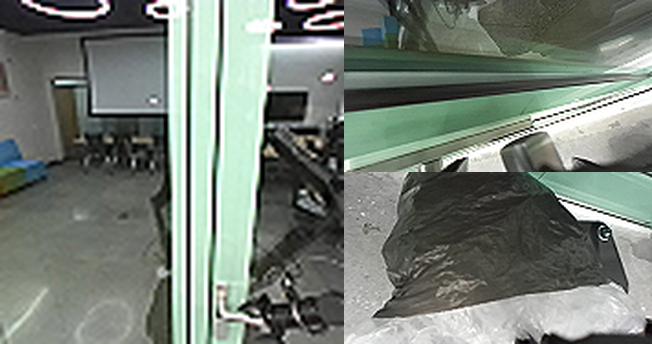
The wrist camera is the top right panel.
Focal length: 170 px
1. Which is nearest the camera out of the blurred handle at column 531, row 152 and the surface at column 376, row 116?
The surface at column 376, row 116
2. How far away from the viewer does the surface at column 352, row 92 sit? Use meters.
0.088 m
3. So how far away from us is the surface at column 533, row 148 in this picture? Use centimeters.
14.9 cm
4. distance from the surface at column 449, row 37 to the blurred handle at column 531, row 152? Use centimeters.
11.6 cm
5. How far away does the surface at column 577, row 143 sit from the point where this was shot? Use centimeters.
109.1 cm
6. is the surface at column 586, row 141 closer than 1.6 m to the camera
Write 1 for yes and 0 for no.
1
